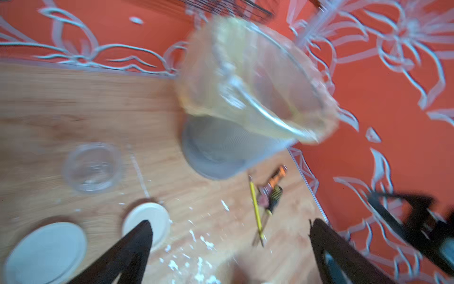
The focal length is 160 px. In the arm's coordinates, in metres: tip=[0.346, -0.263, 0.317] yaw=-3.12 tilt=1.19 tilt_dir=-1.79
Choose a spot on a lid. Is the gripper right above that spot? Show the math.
Lid: at (48, 255)
Spot straight below the gripper: (150, 255)
Offset right in the image ≈ -0.141 m
Offset up in the image ≈ -0.003 m
Image right, in the arm's axes = (cos(yaw), sin(yaw)) = (cos(-3.12), sin(-3.12)) = (-1.000, -0.022)
Image up, in the arm's axes = (-sin(yaw), cos(yaw)) = (0.022, -1.000)
Move = offset right × image right + offset up × image up = -0.141 × (-1.000, -0.022) + (-0.003) × (0.022, -1.000) = (0.141, 0.006) m
New position = tip + move = (0.346, -0.263) + (0.141, 0.006) = (0.487, -0.257) m
Distance to move = √(0.141² + 0.006²) = 0.141 m
Lined up (within 0.02 m)? 0.141 ≥ 0.02, so no
